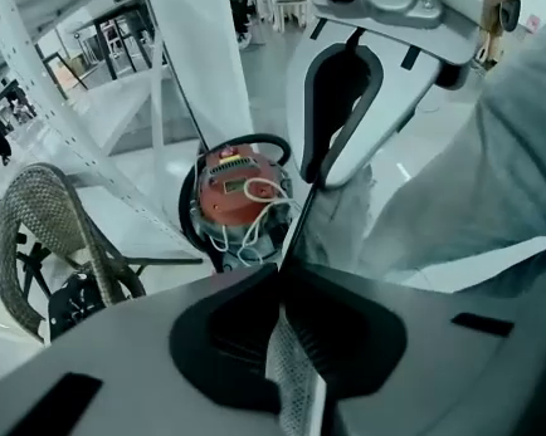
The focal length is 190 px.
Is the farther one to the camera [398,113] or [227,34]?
[227,34]

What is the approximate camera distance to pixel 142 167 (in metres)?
0.876

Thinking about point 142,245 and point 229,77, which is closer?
point 229,77

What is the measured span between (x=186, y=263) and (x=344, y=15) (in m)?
0.824

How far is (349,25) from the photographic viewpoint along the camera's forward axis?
7.1cm

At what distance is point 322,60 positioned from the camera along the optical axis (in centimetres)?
8.9

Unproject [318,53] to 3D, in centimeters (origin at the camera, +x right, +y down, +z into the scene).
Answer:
(2.9, -10.0, 8.7)

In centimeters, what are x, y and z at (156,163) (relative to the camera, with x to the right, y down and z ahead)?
(-37.5, -15.9, 53.5)

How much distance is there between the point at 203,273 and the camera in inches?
31.68

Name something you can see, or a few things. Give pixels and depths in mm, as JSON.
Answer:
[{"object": "vacuum cleaner", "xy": [234, 194], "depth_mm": 470}]

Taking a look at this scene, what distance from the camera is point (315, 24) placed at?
0.269 ft

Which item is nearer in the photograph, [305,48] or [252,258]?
[305,48]

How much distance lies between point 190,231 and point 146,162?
583mm

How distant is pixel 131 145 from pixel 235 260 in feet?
3.050

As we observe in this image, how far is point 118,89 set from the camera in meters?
0.494

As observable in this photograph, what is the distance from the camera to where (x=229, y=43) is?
43.7cm

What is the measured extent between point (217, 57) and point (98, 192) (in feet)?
3.081

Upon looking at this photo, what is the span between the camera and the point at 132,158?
91.4 centimetres
